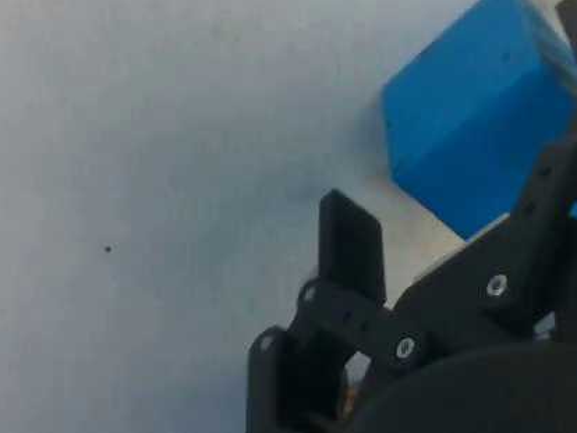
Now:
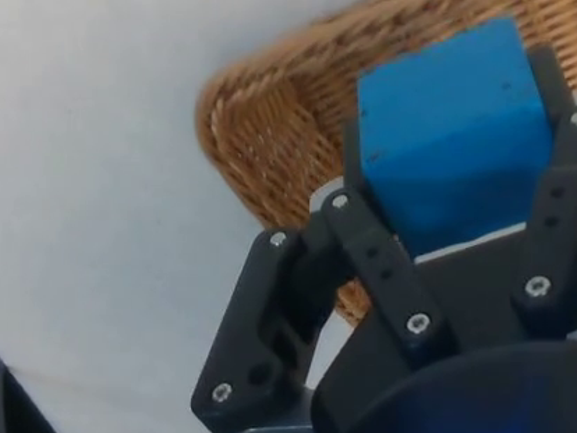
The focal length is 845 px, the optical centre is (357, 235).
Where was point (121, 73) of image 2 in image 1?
[125, 412]
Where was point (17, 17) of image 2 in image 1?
[12, 359]
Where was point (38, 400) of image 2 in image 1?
out of view
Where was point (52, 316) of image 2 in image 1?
out of view
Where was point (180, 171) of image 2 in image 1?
out of view
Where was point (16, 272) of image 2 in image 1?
out of view
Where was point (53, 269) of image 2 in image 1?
out of view
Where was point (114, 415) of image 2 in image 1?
out of view
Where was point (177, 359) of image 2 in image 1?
out of view
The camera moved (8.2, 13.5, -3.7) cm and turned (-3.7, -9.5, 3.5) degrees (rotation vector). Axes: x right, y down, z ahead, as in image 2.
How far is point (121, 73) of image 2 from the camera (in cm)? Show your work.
Same point in image 1: (125, 412)
Lens distortion: small
Without the rotation = (125, 412) rotated by (3.7, 9.5, -3.5) degrees = (281, 360)
Disparity in y = 360 - 73 = 287 px
Pixels from centre = 360 - 235 = 125 px
Depth = (focal length · move down - pixels from centre · move ahead) / disparity = (845 · 13.5 - 125 · (-3.7)) / 287 = (11407.5 - (-462.5)) / 287 = 11870 / 287 = 41.4 cm
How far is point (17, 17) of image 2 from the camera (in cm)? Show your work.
Same point in image 1: (12, 359)
Lens distortion: small
Without the rotation = (12, 359) rotated by (3.7, 9.5, -3.5) degrees = (174, 314)
Disparity in y = 314 - 17 = 297 px
Pixels from centre = 314 - 235 = 79 px
Depth = (focal length · move down - pixels from centre · move ahead) / disparity = (845 · 13.5 - 79 · (-3.7)) / 297 = (11407.5 - (-292.3)) / 297 = 11699.8 / 297 = 39.4 cm
